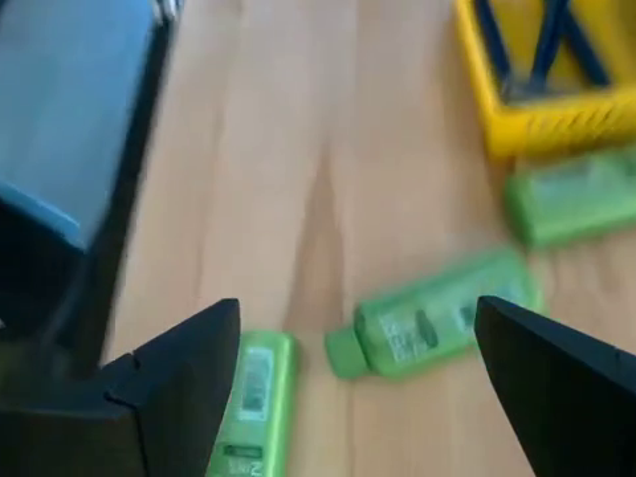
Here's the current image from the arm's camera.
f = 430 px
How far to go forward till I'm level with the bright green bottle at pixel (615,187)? 3.8 inches
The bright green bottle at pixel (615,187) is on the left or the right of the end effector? Right
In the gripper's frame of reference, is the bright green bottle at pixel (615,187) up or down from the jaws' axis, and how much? Up by 0.3 inches
